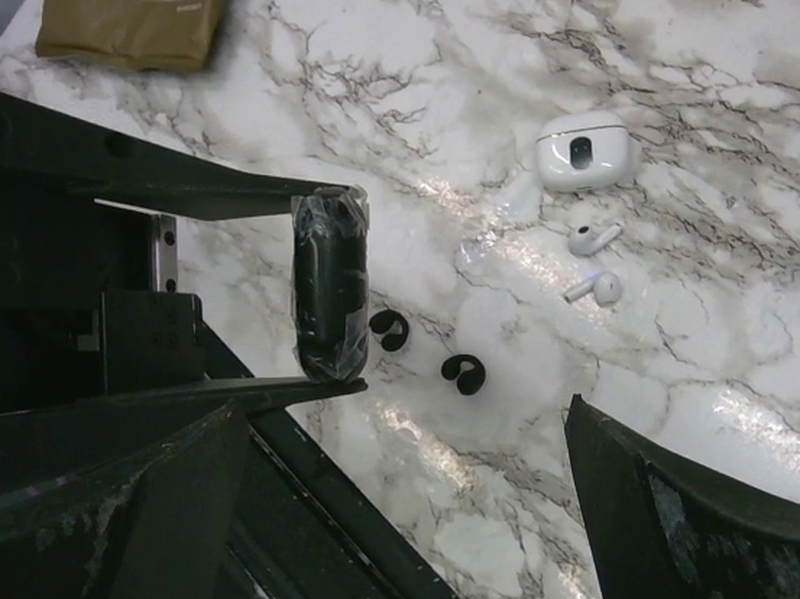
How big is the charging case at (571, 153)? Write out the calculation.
Physical span ≈ 5.4 cm
Endpoints: (537, 159), (632, 143)
Span in pixels = √((632 - 537)² + (159 - 143)²) = 96 px
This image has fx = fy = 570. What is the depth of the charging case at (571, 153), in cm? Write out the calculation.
Depth = focal length × physical span / span in pixels = 570 × 5.4 / 96 = 32.1 cm
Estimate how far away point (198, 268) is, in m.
0.428
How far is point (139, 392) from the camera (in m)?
0.200
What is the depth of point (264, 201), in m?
0.205
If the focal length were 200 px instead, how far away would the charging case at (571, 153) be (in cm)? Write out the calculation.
Depth = focal length × physical span / span in pixels = 200 × 5.4 / 96 = 11.2 cm
